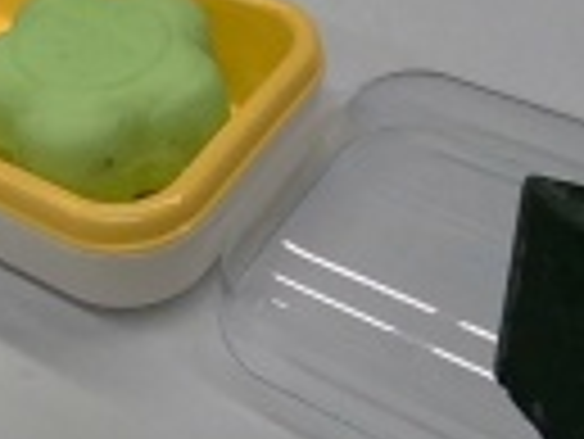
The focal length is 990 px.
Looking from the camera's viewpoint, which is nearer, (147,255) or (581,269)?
(581,269)

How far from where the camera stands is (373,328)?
23.1cm

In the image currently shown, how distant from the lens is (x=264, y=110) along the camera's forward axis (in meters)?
0.23

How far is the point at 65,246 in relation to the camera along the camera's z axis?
20.7cm

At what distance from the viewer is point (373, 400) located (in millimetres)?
218

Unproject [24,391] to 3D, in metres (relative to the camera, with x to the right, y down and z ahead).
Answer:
(-0.060, 0.039, 0.215)

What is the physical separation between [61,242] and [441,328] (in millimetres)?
88

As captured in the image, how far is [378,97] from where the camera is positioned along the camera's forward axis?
0.28 meters

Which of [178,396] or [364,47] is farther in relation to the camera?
[364,47]

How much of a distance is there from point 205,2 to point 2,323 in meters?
0.10

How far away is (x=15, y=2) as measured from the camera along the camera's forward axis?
0.953ft

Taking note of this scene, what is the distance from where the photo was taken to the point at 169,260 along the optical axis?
21.4 cm

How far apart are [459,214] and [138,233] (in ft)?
0.29

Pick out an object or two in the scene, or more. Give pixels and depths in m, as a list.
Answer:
- lid (432,237): 0.251 m
- soap (92,88): 0.218 m

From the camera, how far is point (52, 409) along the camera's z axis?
0.696 ft

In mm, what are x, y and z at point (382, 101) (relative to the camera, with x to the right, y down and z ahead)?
(24, -33, 283)

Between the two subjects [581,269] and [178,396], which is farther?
[178,396]
